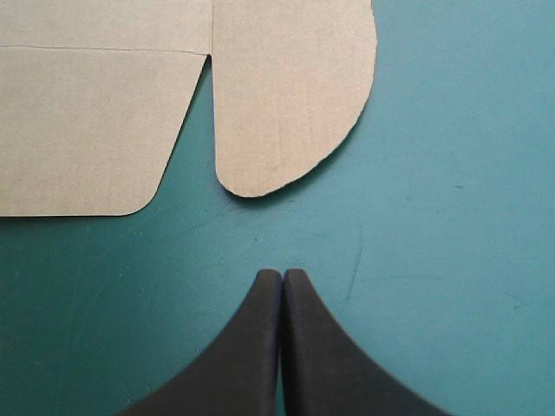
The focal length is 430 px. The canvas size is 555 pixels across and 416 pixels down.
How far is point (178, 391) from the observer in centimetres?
6.5

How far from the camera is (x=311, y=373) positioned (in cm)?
7.1

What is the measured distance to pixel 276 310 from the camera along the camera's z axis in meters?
0.10

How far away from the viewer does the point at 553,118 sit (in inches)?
7.80
